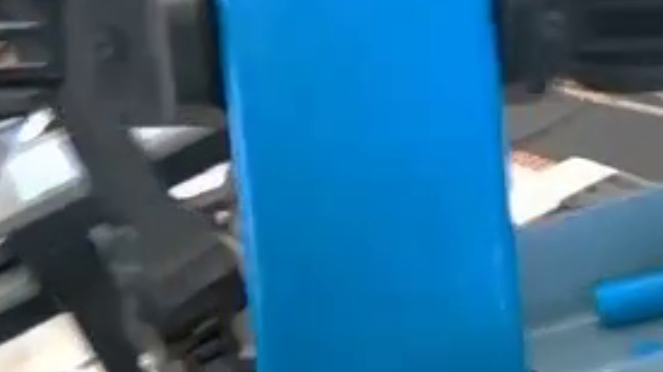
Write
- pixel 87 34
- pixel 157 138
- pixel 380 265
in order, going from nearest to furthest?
pixel 380 265, pixel 87 34, pixel 157 138

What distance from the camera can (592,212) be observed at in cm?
53.9

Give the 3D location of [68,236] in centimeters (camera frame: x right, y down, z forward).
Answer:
(-32.2, 6.3, 94.4)

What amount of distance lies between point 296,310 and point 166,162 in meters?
0.94

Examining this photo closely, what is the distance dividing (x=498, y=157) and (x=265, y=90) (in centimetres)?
2.7

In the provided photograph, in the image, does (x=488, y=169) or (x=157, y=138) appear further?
(x=157, y=138)

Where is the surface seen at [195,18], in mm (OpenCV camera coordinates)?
(-17, -21, 100)

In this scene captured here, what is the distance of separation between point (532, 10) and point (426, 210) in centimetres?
3.0

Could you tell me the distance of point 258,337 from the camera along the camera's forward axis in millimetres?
86

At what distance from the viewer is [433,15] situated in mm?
89

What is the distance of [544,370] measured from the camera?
521 mm

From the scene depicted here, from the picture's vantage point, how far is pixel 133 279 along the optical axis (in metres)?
0.53

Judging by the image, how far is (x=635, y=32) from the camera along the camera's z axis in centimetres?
16.4

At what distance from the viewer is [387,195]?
88mm

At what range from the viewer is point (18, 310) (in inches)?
37.32

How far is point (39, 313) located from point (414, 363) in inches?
38.02

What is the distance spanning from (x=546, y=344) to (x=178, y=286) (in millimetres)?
261

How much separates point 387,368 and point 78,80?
0.317 ft

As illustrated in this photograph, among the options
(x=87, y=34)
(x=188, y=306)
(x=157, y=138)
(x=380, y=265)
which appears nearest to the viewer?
(x=380, y=265)

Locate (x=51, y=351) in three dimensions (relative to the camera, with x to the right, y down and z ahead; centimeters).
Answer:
(-36.6, 21.7, 99.0)

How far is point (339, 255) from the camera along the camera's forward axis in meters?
0.09

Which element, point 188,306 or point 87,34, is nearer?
point 87,34
